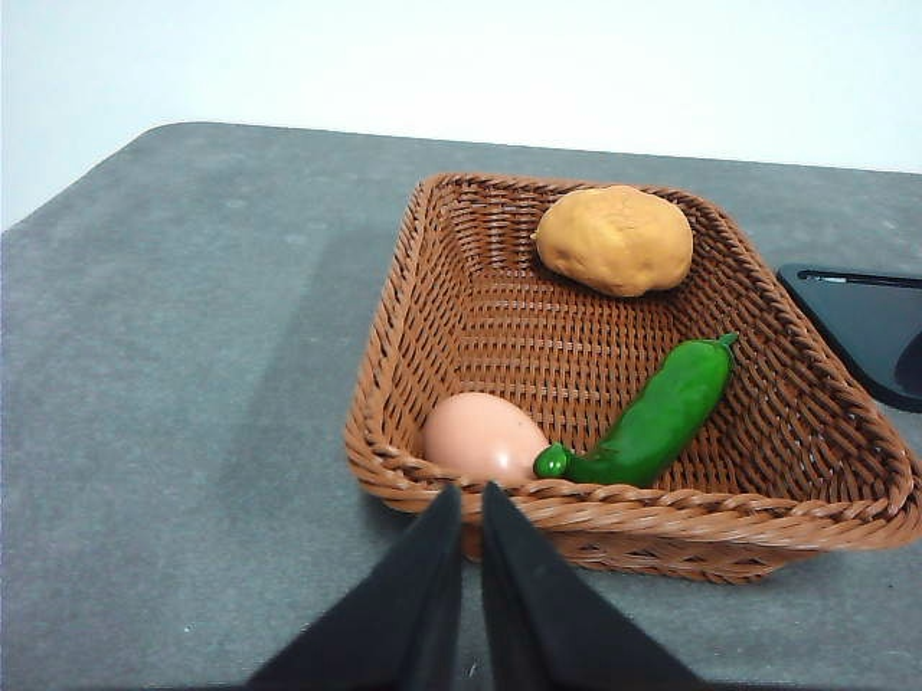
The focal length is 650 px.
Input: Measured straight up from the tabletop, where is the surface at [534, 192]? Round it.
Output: 6 centimetres
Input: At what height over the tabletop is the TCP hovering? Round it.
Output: 12 centimetres
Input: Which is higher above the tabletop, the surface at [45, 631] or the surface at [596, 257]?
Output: the surface at [596, 257]
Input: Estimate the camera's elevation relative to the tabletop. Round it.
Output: 21 centimetres
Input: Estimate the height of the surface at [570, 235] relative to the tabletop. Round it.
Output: 6 centimetres
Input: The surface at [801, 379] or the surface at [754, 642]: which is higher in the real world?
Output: the surface at [801, 379]
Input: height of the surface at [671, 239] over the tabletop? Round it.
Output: 6 centimetres
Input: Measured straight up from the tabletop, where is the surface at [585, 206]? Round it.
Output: 7 centimetres
